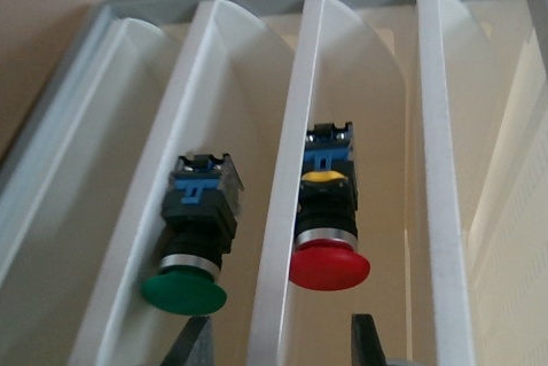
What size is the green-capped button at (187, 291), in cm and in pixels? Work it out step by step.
Real span ≈ 3.8 cm
Edges: (141, 291), (225, 291)
Apparent span = 225 - 141 = 84 px
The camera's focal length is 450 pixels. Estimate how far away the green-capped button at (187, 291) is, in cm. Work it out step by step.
Distance from the camera = focal length × real span / apparent span = 450 × 3.8 / 84 = 20.4 cm
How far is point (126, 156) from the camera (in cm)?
27.5
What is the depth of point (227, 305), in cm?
23.1
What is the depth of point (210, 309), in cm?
21.0
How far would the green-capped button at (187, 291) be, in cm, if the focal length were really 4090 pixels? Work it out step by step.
Distance from the camera = focal length × real span / apparent span = 4090 × 3.8 / 84 = 185.0 cm
